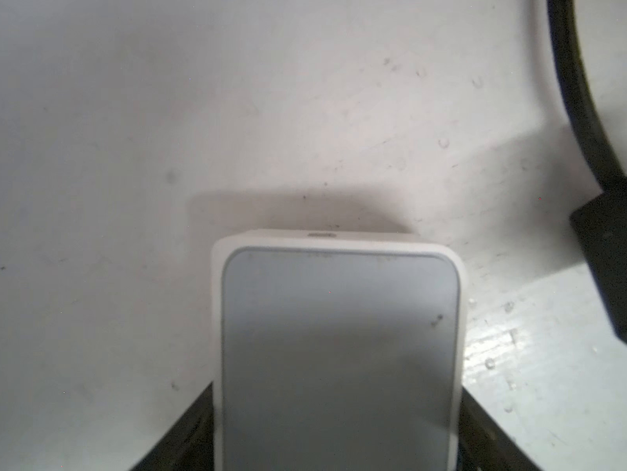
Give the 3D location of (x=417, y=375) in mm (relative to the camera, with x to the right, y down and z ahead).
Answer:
(28, 35, 70)

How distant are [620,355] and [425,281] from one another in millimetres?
91

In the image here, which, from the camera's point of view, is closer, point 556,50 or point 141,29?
point 556,50

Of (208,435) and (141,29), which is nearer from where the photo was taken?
(208,435)

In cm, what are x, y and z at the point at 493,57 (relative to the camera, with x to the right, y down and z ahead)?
(6.5, -6.0, 8.9)

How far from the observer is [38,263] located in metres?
0.109

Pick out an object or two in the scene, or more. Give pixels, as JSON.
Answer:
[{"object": "white box", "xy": [338, 347]}]

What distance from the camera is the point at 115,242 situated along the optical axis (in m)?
0.106

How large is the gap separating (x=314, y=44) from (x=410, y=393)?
11.0cm

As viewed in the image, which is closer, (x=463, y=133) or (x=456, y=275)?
(x=456, y=275)

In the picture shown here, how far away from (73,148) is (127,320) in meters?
0.064

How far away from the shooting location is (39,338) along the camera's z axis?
0.110 metres

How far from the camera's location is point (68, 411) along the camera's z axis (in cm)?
11.1

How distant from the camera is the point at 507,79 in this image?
89 mm

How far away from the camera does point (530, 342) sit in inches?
3.66

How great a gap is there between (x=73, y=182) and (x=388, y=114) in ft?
0.395

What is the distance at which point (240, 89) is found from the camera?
0.099 metres

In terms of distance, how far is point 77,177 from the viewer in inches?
4.18
